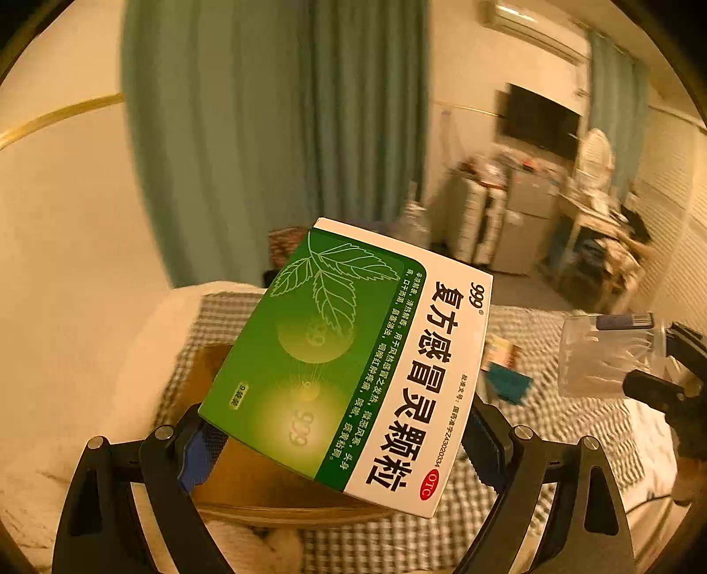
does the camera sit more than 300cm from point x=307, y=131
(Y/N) N
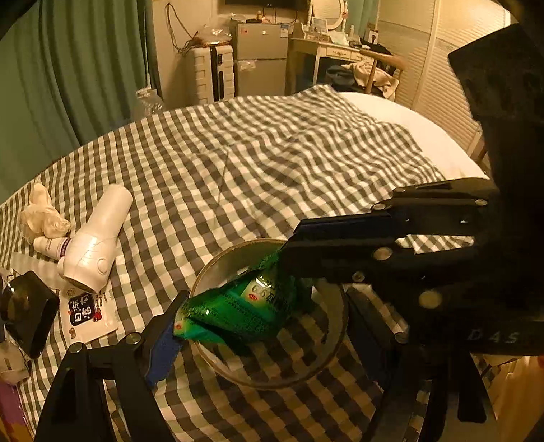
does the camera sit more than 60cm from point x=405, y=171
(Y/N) N
